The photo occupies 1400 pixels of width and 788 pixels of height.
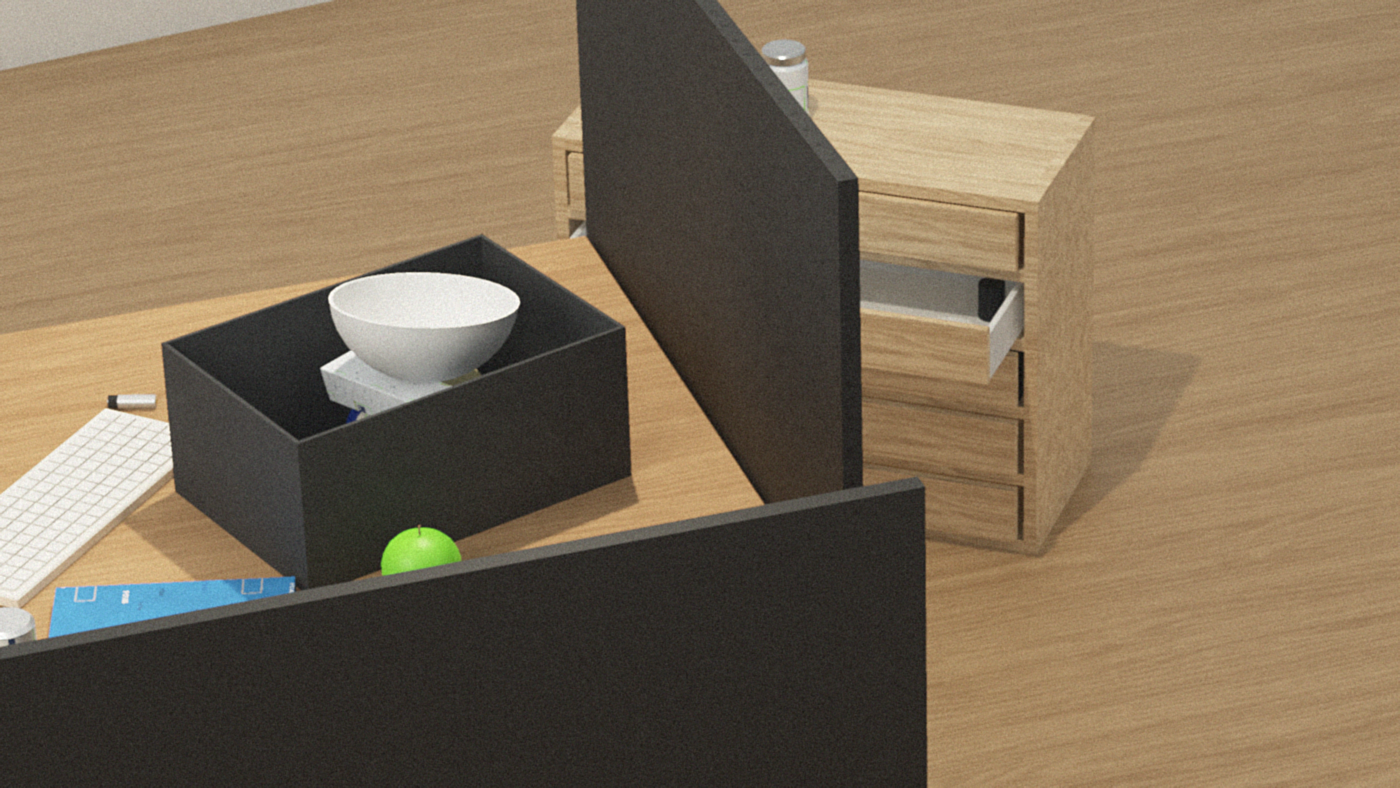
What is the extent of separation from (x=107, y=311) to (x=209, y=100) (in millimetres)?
717

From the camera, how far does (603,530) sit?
4.768m

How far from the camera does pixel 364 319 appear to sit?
4.716 meters

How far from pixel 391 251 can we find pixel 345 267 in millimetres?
81

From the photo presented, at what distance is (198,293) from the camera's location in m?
7.079

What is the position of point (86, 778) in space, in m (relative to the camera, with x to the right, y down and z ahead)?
(-0.532, 0.333, 4.182)

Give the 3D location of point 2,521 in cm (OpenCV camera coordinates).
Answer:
(-69.1, 12.6, 478.5)

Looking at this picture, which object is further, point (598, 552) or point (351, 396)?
point (351, 396)

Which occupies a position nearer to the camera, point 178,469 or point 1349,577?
point 178,469

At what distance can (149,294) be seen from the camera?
7081mm

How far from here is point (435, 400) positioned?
4.672 metres

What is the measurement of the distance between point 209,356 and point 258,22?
316.2 cm

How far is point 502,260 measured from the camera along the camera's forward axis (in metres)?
4.940

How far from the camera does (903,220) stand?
20.260 feet

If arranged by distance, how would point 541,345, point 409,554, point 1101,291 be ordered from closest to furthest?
point 409,554
point 541,345
point 1101,291

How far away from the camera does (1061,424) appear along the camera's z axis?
6384 mm

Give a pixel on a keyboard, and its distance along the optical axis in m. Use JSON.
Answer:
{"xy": [78, 498], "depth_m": 4.820}

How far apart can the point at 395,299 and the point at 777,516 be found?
72.9 cm

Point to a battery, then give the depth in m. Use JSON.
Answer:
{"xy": [131, 401], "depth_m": 5.007}
